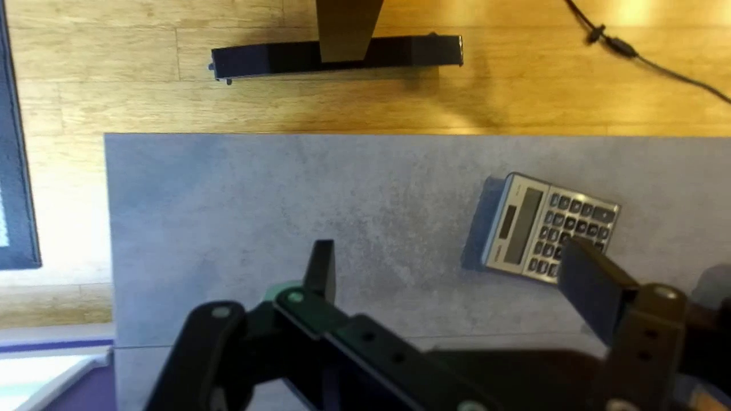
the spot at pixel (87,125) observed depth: 1.13 m
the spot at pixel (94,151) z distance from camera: 1.13 m
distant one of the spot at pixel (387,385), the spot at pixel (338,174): the spot at pixel (338,174)
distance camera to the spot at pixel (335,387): 0.10 m
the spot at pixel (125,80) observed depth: 1.12 m
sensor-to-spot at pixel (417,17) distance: 1.21 m
